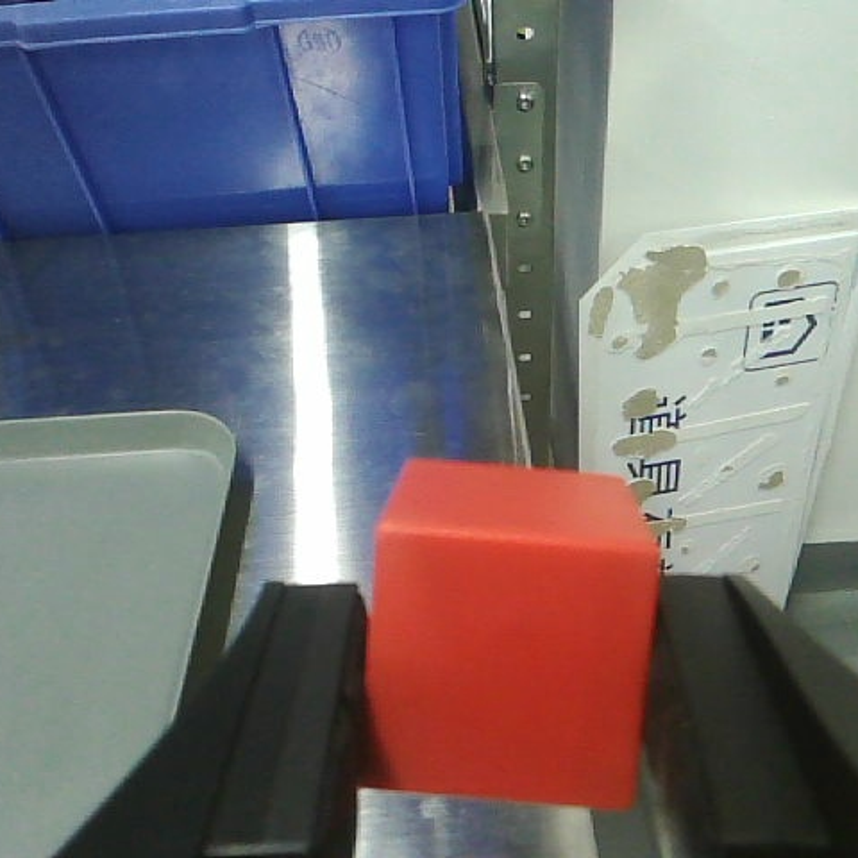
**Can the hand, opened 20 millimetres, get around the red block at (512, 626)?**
no

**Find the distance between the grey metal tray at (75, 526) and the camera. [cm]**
The camera is 36.6 centimetres from the grey metal tray at (75, 526).

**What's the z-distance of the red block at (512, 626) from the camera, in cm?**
The camera is 9.6 centimetres from the red block at (512, 626).

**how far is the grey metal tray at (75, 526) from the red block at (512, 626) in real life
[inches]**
That's roughly 12.8 inches.

